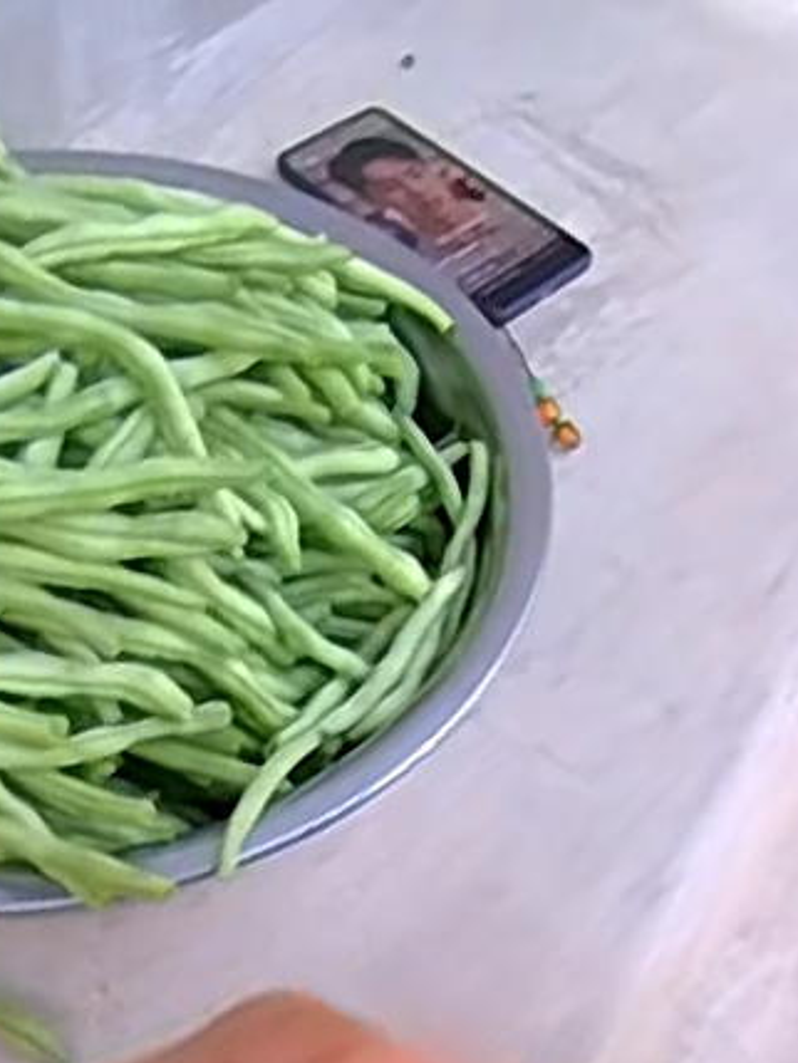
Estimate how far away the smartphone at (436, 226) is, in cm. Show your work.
Edges: (311, 134), (549, 297)
Actual span parallel to the image plane ≈ 15.1 cm
Span in the image = √((549 − 311)² + (297 − 134)²) = 288 px
Focal length ≈ 1500 px
Distance from the camera = focal length × actual span / span in the image = 1500 × 15.1 / 288 = 78.6 cm
